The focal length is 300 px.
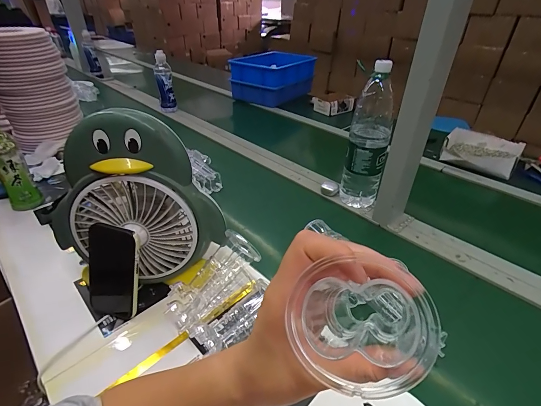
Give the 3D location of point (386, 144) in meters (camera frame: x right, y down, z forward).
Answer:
(0.246, -0.125, 0.645)

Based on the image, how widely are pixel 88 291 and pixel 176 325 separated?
0.181 metres

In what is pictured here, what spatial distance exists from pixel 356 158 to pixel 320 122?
2.147 feet

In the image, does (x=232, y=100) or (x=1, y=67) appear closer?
(x=1, y=67)

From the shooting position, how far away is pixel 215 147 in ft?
3.391

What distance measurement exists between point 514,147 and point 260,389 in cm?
112.3

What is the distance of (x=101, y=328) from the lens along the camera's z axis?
1.536 feet

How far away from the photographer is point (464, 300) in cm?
54.8

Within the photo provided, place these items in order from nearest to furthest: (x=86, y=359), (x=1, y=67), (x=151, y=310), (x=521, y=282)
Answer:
(x=86, y=359) → (x=151, y=310) → (x=521, y=282) → (x=1, y=67)

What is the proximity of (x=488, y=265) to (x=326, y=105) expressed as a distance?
901mm

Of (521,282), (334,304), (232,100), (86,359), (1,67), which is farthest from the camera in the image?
(232,100)

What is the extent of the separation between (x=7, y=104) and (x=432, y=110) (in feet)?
3.622

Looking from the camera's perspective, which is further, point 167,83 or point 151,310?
point 167,83

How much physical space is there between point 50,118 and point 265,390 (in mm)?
1081

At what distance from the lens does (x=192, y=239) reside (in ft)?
1.582

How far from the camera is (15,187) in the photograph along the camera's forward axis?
675 mm

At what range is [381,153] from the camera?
65.6 cm

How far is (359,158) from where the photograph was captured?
67.1cm

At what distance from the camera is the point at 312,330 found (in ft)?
0.535

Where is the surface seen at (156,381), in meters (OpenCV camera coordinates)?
(-0.105, 0.165, 0.282)

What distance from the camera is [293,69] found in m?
1.351

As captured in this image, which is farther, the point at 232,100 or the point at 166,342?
the point at 232,100

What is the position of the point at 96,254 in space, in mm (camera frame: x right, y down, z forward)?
(-273, 81, 479)
